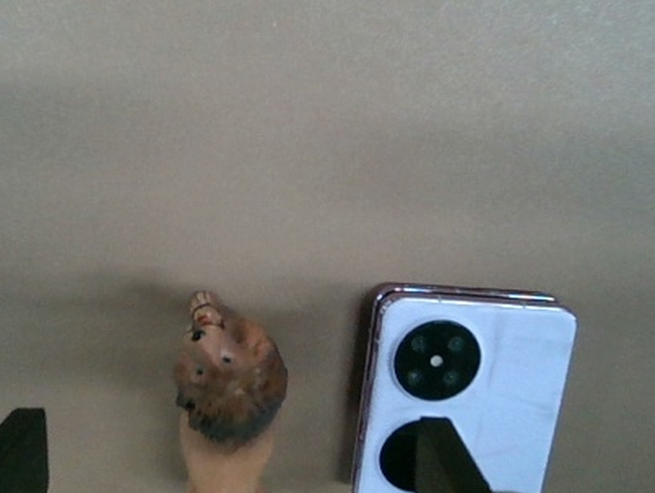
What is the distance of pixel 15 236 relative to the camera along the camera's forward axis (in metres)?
0.22

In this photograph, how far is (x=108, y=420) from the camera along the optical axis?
24.1cm

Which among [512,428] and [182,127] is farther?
[512,428]

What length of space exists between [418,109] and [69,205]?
128mm

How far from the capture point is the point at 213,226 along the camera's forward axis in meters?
0.23

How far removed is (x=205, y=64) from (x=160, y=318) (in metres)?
0.09

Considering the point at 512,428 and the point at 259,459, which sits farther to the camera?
the point at 512,428

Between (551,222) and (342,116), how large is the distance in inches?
3.48

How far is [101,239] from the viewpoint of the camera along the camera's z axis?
221 millimetres

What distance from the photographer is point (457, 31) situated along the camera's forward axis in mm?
217

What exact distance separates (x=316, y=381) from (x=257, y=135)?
9.7cm

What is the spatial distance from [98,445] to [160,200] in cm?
10.1

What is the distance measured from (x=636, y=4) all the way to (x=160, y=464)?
0.24m

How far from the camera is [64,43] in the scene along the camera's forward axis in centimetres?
20.1

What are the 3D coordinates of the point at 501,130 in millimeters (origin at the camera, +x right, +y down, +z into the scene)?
(62, -41, 229)

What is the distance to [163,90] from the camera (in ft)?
0.69

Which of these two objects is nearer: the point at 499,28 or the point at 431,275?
the point at 499,28

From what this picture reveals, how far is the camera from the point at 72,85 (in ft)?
0.67

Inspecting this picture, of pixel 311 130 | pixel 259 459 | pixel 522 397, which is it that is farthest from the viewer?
pixel 522 397

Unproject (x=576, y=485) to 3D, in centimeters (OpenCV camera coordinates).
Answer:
(10.2, 9.9, 27.5)

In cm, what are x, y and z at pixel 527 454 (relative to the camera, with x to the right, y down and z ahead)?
(7.4, 7.8, 24.7)

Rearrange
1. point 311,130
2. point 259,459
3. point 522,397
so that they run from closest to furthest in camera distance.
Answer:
point 259,459
point 311,130
point 522,397

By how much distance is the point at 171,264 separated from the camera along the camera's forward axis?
0.745ft
